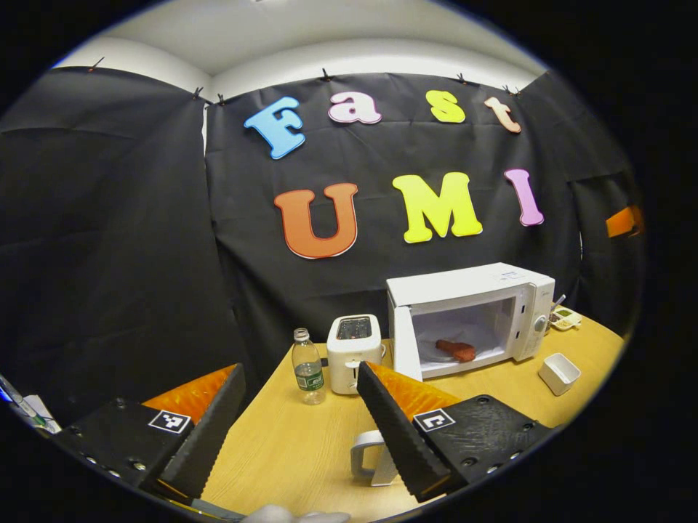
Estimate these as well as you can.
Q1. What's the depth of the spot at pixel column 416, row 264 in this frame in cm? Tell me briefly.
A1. I'd say 84.4cm.

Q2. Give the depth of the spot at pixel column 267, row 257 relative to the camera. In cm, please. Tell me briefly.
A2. It's roughly 78.3cm from the lens.

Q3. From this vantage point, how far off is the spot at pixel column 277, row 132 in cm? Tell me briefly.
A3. 77.7cm.

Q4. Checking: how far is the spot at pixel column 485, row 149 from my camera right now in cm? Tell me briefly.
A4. Depth: 81.0cm.

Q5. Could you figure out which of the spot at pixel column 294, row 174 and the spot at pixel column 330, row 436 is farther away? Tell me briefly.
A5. The spot at pixel column 294, row 174, it's more distant.

